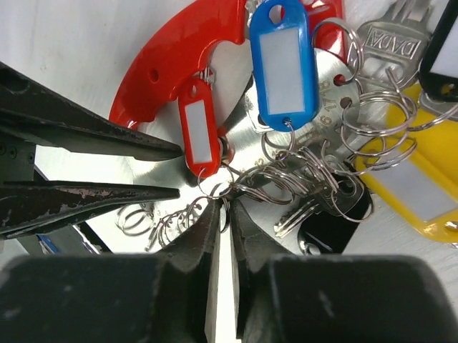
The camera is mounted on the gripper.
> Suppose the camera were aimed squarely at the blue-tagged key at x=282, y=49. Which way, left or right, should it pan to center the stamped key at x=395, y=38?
right
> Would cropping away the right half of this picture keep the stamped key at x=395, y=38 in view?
no
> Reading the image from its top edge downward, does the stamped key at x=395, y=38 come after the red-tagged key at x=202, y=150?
no
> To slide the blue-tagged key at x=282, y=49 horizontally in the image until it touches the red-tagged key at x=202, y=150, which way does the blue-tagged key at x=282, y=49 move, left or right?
left
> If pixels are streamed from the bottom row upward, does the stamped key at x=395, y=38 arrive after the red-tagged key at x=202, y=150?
yes
